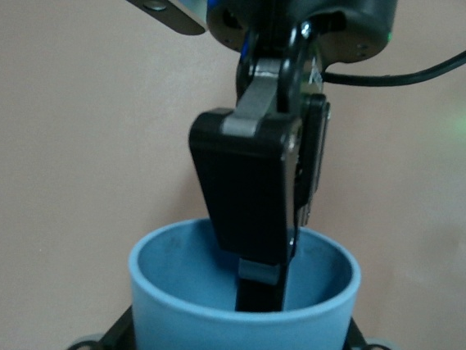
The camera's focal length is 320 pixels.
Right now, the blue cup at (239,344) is 3 in from the gripper tips.
